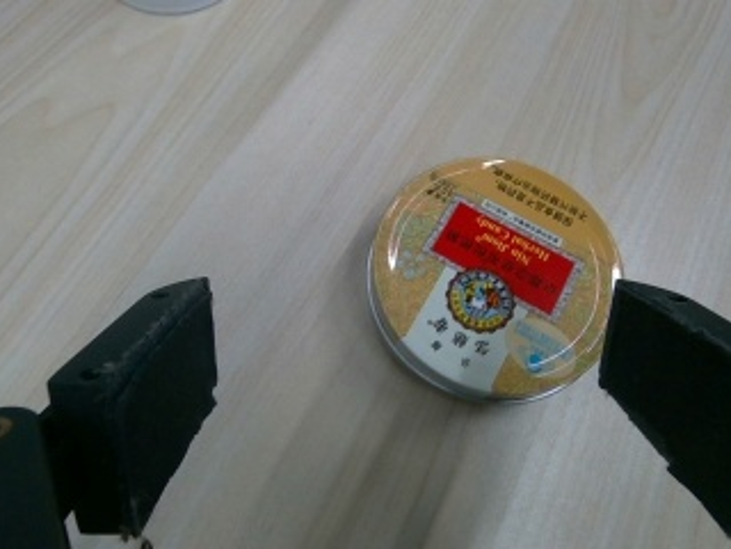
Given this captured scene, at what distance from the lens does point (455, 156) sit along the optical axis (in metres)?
0.177

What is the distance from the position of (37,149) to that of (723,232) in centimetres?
23.9

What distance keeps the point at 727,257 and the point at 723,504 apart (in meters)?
0.129

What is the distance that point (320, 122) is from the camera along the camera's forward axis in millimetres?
179

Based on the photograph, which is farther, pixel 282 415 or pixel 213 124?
pixel 213 124

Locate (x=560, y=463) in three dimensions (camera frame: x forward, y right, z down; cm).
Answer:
(14.1, 5.6, 5.4)

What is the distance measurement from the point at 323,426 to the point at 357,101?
11.5cm

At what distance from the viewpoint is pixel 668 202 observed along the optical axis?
175 mm

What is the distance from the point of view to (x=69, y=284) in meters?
0.152

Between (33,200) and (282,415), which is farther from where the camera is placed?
(33,200)

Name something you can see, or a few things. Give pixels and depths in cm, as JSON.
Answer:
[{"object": "tin", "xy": [496, 277], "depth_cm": 13.5}]

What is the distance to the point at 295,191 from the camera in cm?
16.8

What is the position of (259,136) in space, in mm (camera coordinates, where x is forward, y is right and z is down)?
(175, -38, -49)

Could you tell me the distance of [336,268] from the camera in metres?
0.159

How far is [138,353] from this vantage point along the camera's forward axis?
70 mm

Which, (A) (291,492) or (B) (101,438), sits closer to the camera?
(B) (101,438)

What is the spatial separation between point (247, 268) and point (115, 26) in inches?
4.58

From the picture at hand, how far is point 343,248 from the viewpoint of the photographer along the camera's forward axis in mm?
162
